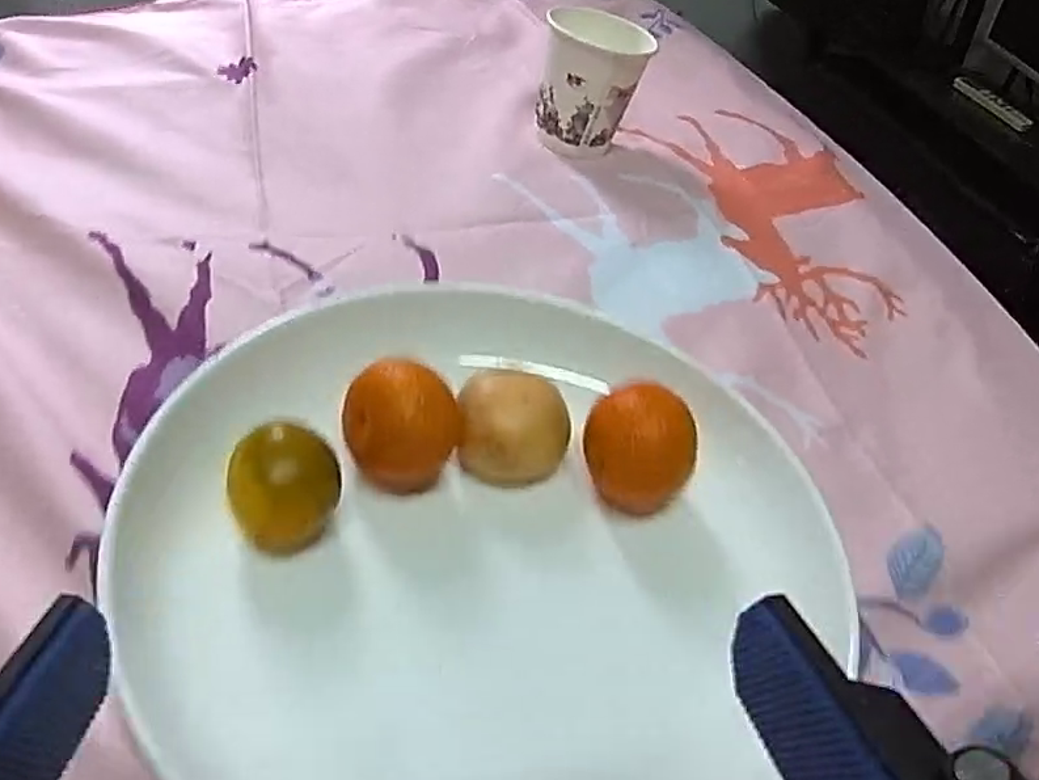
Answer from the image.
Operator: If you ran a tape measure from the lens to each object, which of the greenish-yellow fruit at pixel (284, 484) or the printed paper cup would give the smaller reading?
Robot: the greenish-yellow fruit
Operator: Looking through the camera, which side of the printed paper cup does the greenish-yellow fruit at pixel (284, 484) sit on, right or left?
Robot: left
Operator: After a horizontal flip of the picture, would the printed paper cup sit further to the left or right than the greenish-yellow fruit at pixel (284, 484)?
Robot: left
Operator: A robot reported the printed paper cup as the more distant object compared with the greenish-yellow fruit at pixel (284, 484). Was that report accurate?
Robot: yes
